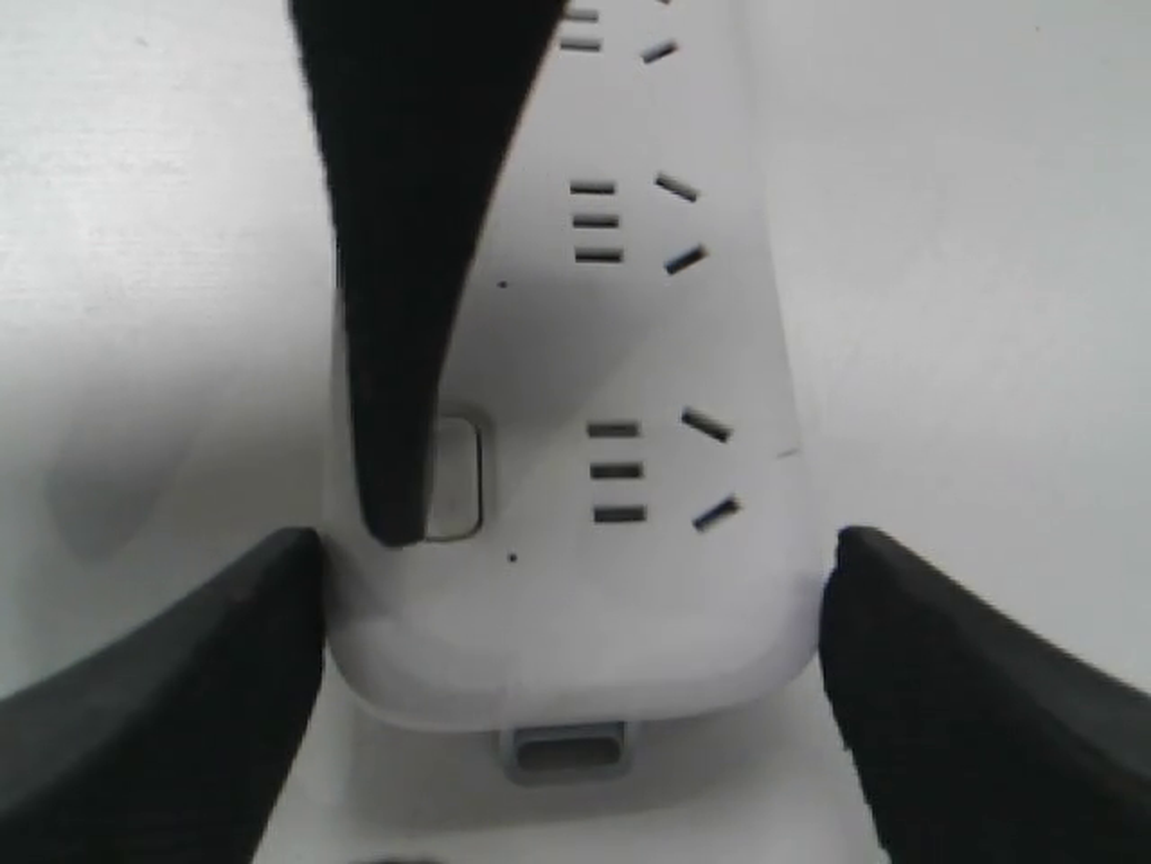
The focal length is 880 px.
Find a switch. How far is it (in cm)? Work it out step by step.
Pixel: (454, 476)
Edges: (453, 541), (462, 419)
Size in the image = sqrt((462 - 453)^2 + (541 - 419)^2) = 122 px
Physical size: about 1.8 cm
Depth = focal length * physical size / size in the image = 880 * 1.8 / 122 = 13.0 cm
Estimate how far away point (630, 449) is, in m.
0.128
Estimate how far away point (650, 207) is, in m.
0.146
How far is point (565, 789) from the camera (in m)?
0.138
